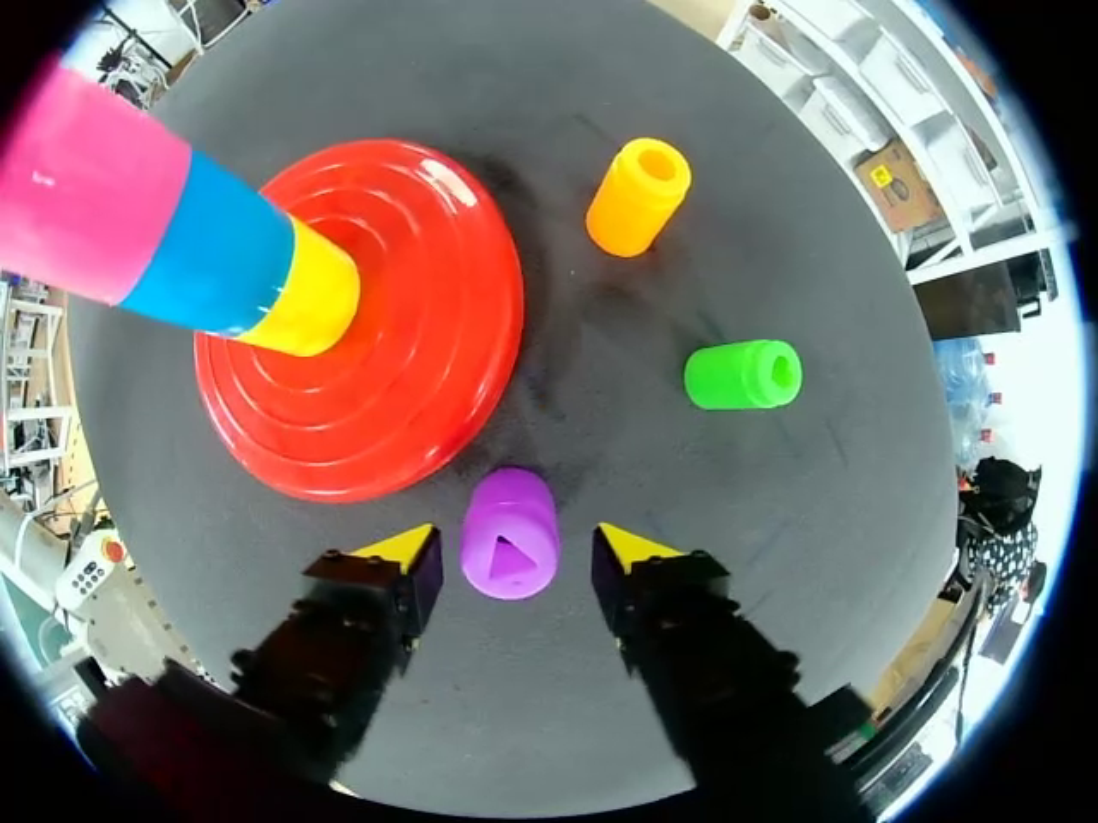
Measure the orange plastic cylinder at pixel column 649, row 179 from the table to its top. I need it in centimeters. 5.1
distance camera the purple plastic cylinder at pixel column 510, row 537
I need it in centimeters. 10.2
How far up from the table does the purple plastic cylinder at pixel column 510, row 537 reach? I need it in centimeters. 4.9
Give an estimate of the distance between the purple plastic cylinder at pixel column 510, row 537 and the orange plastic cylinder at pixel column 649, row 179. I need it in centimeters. 12.2
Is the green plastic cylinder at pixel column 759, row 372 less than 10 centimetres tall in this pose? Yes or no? Yes
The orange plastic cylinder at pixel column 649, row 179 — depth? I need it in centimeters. 9.8
